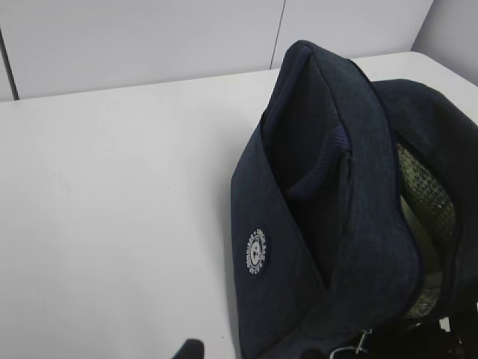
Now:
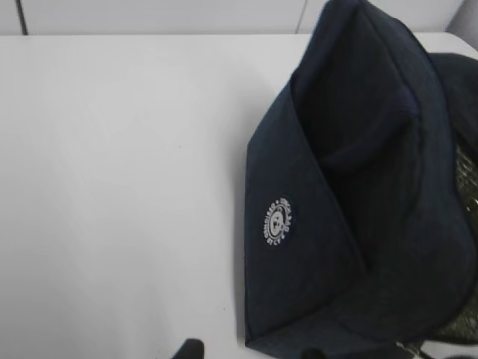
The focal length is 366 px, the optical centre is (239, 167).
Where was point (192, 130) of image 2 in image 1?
[178, 172]
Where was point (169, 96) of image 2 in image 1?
[155, 141]
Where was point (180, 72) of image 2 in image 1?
[163, 118]
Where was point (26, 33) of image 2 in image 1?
[17, 98]
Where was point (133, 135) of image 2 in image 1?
[123, 183]
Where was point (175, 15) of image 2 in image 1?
[154, 66]
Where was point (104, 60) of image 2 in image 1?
[91, 115]
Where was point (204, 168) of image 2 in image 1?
[192, 207]
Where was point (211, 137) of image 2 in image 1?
[197, 176]
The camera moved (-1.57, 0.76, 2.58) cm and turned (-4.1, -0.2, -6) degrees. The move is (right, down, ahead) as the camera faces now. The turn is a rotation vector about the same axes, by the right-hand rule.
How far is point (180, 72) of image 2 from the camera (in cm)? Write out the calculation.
Same point in image 1: (163, 118)
Lens distortion: small
Corrected for the turn = (163, 118) rotated by (4.1, 0.2, 6) degrees = (170, 83)
Parallax in y = 83 - 72 = 11 px
Pixels from centre = 83 - 167 = -84 px
Depth = (focal length * move down - pixels from centre * move ahead) / parallax = (366 * 0.76 - (-84) * 2.58) / 11 = (278.16 - (-216.72)) / 11 = 494.88 / 11 = 45.0 cm
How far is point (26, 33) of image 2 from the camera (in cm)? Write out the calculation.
Same point in image 1: (17, 98)
Lens distortion: small
Corrected for the turn = (17, 98) rotated by (4.1, 0.2, 6) degrees = (25, 47)
Parallax in y = 47 - 33 = 14 px
Pixels from centre = 47 - 167 = -120 px
Depth = (focal length * move down - pixels from centre * move ahead) / parallax = (366 * 0.76 - (-120) * 2.58) / 14 = (278.16 - (-309.6)) / 14 = 587.76 / 14 = 42.0 cm
